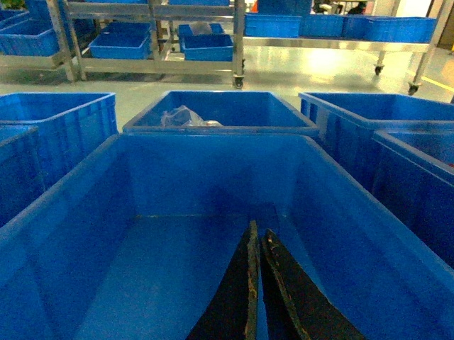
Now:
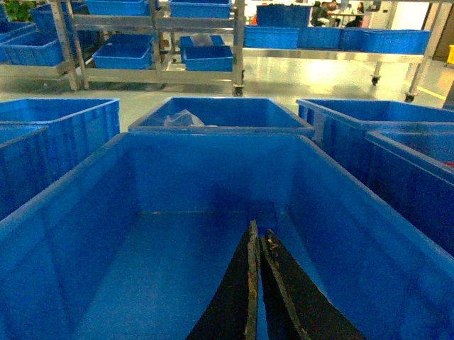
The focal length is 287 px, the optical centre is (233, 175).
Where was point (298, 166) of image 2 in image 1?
[301, 169]
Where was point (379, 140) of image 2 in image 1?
[387, 141]
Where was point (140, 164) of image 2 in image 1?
[136, 167]
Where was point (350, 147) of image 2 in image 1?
[355, 147]
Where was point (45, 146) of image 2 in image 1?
[35, 148]
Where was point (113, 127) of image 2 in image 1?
[109, 123]
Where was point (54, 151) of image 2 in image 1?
[47, 151]
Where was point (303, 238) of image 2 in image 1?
[306, 245]
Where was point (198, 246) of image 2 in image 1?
[197, 254]
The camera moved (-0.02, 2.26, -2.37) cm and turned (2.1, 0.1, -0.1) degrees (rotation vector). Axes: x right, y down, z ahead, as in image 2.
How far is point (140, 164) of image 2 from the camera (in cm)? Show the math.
Match in image 1: (136, 167)
Lens distortion: small
Corrected for the turn = (136, 167) rotated by (-2.1, -0.1, 0.1) degrees = (135, 177)
Parallax in y = 177 − 164 = 13 px
Pixels from centre = 177 − 175 = 2 px
Depth = (focal length × move down − pixels from centre × move ahead) / parallax = (287 × 2.26 − 2 × (-2.37)) / 13 = (648.62 − (-4.74)) / 13 = 653.36 / 13 = 50.3 cm
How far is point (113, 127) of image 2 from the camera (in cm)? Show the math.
Match in image 1: (109, 123)
Lens distortion: small
Corrected for the turn = (109, 123) rotated by (-2.1, -0.1, 0.1) degrees = (109, 134)
Parallax in y = 134 − 127 = 7 px, too small to triangulate
Depth ≈ 89.9 cm
